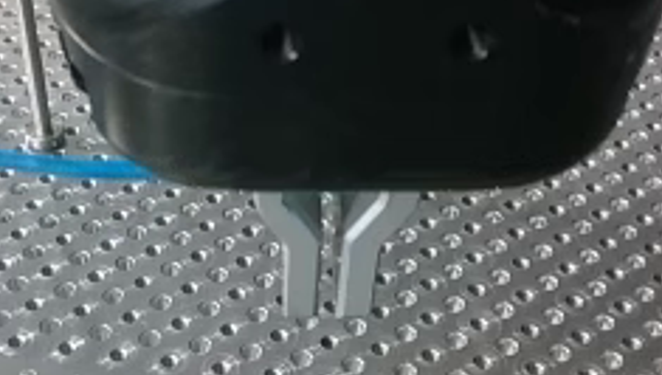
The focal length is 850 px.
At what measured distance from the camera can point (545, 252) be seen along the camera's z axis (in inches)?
15.57

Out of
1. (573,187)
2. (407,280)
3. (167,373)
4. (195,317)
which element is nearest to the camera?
(167,373)

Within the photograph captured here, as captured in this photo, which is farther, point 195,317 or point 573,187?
point 573,187

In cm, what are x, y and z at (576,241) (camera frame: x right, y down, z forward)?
(11.1, 2.5, 40.0)

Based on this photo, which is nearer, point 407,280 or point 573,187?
point 407,280

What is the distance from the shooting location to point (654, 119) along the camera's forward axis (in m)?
0.49

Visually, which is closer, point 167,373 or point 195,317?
point 167,373

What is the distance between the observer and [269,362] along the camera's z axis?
0.33m

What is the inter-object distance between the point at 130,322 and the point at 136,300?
0.01 m

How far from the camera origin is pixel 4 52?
483 millimetres

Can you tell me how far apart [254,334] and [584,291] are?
14.3 centimetres

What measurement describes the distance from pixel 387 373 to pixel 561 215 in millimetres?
136

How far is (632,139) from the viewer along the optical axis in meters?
0.47

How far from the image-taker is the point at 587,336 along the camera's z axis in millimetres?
355

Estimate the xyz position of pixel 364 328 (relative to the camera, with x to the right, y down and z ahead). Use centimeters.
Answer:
(1.4, 5.7, 34.5)

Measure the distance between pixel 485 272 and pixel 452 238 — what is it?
0.03 meters

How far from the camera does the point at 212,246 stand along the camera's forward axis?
37.3 centimetres

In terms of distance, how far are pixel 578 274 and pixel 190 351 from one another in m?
0.17

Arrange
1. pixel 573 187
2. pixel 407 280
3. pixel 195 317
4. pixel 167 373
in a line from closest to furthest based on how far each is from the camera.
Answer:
pixel 167 373
pixel 195 317
pixel 407 280
pixel 573 187

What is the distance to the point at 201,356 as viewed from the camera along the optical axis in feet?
1.06

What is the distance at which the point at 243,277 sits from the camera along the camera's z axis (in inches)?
14.19

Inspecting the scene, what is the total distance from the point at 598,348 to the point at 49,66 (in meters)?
0.32

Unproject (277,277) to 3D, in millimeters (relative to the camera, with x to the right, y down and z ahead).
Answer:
(-23, 38, 362)
